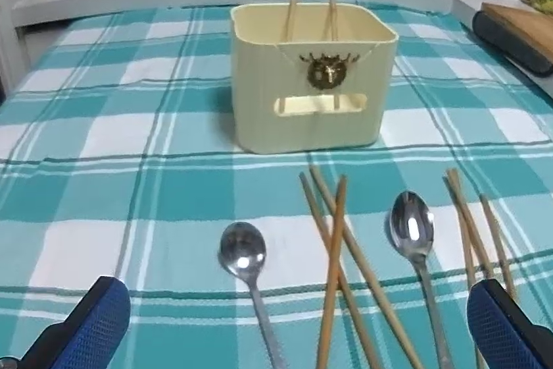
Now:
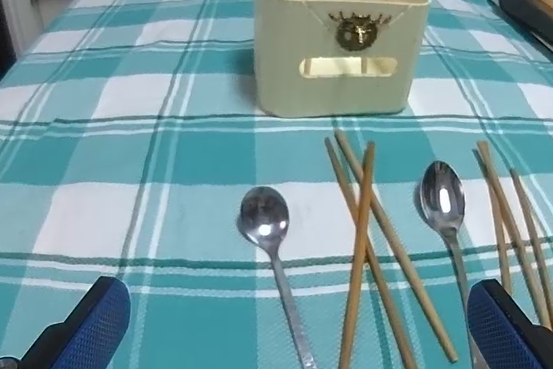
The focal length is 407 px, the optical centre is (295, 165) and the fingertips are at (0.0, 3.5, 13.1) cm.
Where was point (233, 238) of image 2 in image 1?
[215, 270]
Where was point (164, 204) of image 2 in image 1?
[149, 239]
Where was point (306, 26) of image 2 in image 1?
[279, 67]
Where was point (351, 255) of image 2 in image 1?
[324, 283]
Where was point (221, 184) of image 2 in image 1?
[203, 220]
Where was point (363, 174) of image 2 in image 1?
[336, 206]
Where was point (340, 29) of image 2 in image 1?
[311, 69]
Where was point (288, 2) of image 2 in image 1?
[261, 46]
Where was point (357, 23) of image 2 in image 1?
[326, 63]
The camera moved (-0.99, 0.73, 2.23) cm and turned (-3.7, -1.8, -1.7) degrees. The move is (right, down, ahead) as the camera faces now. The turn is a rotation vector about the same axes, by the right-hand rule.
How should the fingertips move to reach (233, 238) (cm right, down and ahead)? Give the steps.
Same point in image 1: (215, 270)
Lens distortion: small
Without the rotation = (215, 270) rotated by (3.7, 1.8, 1.7) degrees = (227, 240)
Disparity in x = 227 - 233 = -6 px, too small to triangulate
Depth by eye ≈ 29.0 cm
Right of the camera = (x - centre x) × depth / focal length = (233 - 295) × 29.0 / 407 = -4.4 cm
Down from the camera = (y - centre y) × depth / focal length = (238 - 165) × 29.0 / 407 = 5.2 cm
Offset = (right, down, depth) - fingertips = (-4.4, 5.2, 29.0) - (0.0, 3.5, 13.1) = (-4.4, 1.7, 15.9) cm
Would closing now pinch that exact spot? no
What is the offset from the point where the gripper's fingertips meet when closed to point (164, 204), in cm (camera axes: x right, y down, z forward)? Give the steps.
Same point in image 1: (149, 239)
Lens distortion: small
Without the rotation = (149, 239) rotated by (3.7, 1.8, 1.7) degrees = (163, 207)
Disparity in y = 207 - 204 = 3 px, too small to triangulate
Depth by eye ≈ 30.8 cm
Right of the camera ≈ -10.4 cm
Down from the camera ≈ 3.1 cm
Offset = (right, down, depth) - fingertips = (-10.4, 3.1, 30.8) - (0.0, 3.5, 13.1) = (-10.4, -0.4, 17.7) cm
Would closing now pinch that exact spot? no
